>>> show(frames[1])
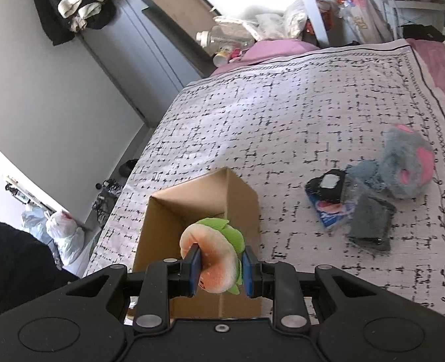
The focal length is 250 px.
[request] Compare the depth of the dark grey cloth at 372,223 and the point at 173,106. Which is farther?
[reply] point at 173,106
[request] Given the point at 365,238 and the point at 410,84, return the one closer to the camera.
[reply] point at 365,238
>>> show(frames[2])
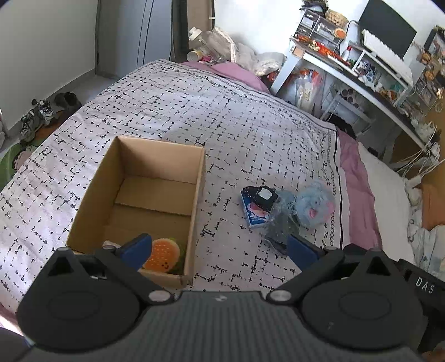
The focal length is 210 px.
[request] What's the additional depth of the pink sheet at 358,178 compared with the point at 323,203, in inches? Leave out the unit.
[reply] 7.5
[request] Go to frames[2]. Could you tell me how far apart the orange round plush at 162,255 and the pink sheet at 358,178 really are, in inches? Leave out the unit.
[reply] 23.2
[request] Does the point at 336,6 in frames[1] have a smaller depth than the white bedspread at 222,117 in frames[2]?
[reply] no
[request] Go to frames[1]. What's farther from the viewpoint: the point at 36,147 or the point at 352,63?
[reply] point at 36,147
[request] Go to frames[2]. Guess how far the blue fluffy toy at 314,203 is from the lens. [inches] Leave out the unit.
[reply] 14.2
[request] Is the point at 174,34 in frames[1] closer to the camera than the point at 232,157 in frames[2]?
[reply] no
